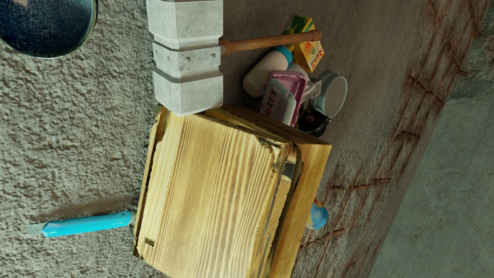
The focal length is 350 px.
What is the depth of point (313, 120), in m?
0.813
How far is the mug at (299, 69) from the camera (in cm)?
74.4
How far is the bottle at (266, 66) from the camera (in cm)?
71.6
